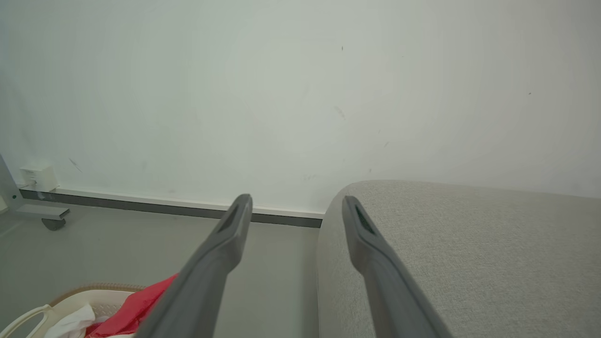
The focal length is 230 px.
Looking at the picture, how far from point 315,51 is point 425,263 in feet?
1.820

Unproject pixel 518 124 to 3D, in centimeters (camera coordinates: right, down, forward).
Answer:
(64.0, -18.4, 64.4)

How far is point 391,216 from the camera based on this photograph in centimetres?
37.3

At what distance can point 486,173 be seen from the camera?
2.395 feet

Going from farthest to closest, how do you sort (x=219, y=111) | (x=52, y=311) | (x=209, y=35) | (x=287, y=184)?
(x=287, y=184) → (x=219, y=111) → (x=209, y=35) → (x=52, y=311)

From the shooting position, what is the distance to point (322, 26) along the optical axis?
56.5 centimetres

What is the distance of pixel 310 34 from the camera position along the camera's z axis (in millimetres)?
574

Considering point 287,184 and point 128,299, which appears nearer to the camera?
point 128,299

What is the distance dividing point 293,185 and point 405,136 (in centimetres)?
38.2

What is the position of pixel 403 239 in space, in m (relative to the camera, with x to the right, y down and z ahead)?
(0.148, 0.075, 0.328)

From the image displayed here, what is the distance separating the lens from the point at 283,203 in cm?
82.2

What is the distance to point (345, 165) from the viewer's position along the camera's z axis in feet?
2.438

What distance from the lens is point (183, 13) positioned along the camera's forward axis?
1.841 ft

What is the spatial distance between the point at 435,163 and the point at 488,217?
0.418 m

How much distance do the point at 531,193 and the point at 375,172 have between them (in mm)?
388

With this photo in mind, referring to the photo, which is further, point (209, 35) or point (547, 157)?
point (547, 157)

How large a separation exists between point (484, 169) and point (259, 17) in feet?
2.634

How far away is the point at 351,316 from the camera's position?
11.20 inches

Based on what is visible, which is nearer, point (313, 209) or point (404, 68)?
point (404, 68)

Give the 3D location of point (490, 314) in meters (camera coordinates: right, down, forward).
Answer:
(0.194, 0.130, 0.222)

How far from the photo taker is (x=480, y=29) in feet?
1.781

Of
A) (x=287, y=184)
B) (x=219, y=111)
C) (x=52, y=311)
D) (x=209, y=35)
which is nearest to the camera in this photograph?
(x=52, y=311)

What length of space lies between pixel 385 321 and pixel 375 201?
0.372m
